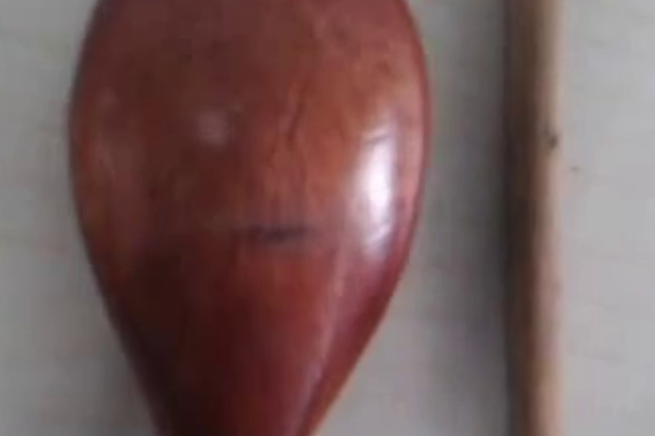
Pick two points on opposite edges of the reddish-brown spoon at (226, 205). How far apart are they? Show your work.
Physical size ≈ 3.7 cm
Edges: (79, 205), (418, 205)
Apparent size = 418 − 79 = 339 px
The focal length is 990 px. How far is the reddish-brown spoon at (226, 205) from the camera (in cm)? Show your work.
Distance = focal length × physical size / apparent size = 990 × 3.7 / 339 = 10.8 cm
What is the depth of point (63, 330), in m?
0.11
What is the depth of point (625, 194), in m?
0.13
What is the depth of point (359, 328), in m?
0.11
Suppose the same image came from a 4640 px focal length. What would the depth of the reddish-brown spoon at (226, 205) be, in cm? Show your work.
Distance = focal length × physical size / apparent size = 4640 × 3.7 / 339 = 50.6 cm
